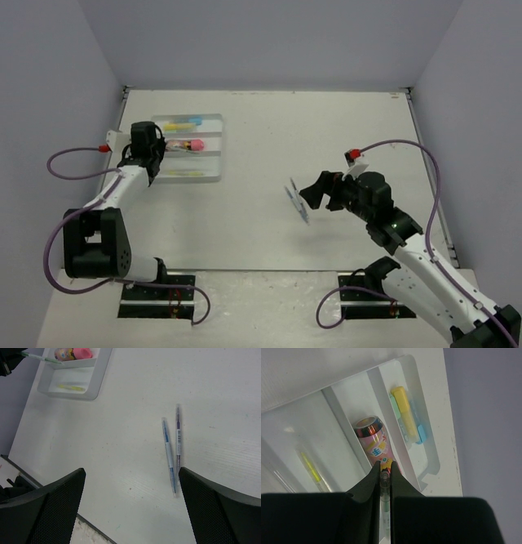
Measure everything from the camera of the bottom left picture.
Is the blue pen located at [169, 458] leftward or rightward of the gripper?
Right
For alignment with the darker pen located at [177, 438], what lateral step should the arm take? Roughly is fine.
Right: 82mm
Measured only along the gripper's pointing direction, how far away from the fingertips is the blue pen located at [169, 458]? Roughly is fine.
93mm
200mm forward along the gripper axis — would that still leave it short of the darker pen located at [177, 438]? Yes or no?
No
